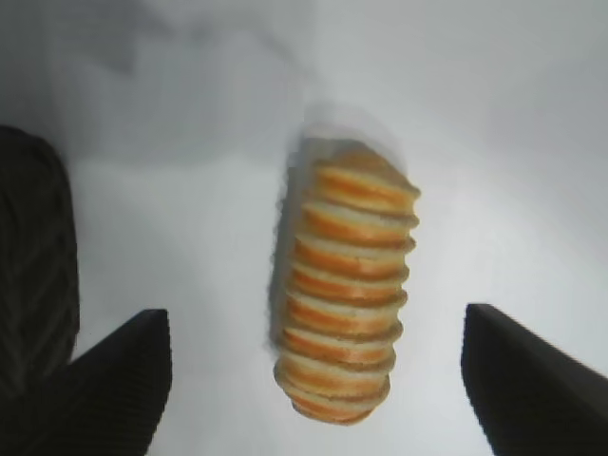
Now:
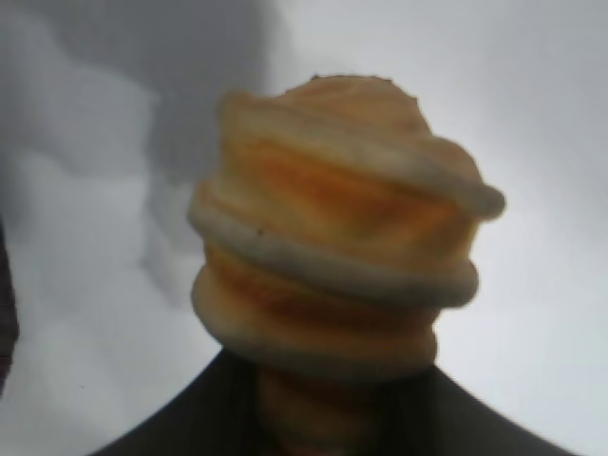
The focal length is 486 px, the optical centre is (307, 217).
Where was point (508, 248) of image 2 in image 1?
[506, 190]
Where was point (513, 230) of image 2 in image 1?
[512, 169]
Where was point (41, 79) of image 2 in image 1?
out of view
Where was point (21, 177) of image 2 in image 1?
out of view
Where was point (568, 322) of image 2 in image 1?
[569, 274]
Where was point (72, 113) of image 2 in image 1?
out of view
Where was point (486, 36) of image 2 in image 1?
out of view
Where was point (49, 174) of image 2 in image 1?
out of view
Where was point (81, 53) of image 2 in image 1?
out of view
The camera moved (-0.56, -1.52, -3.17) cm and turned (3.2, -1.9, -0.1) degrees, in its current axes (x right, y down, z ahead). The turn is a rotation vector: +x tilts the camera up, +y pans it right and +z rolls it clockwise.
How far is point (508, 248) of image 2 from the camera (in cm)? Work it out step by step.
Same point in image 1: (506, 190)
Lens distortion: small
With the camera's turn undone = (506, 190) rotated by (-3.2, 1.9, 0.1) degrees = (525, 217)
Disparity in y = 217 - 248 = -31 px
Pixels from centre = 217 - 217 = 0 px
Depth = (focal length * move down - pixels from centre * move ahead) / disparity = (486 * (-1.52) - 0 * (-3.17)) / (-31) = (-738.72 - 0) / (-31) = -738.72 / (-31) = 23.8 cm
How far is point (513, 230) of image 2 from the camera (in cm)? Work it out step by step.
Same point in image 1: (512, 169)
Lens distortion: small
With the camera's turn undone = (512, 169) rotated by (-3.2, 1.9, 0.1) degrees = (530, 196)
Disparity in y = 196 - 230 = -34 px
Pixels from centre = 196 - 217 = -21 px
Depth = (focal length * move down - pixels from centre * move ahead) / disparity = (486 * (-1.52) - (-21) * (-3.17)) / (-34) = (-738.72 - 66.57) / (-34) = -805.29 / (-34) = 23.7 cm
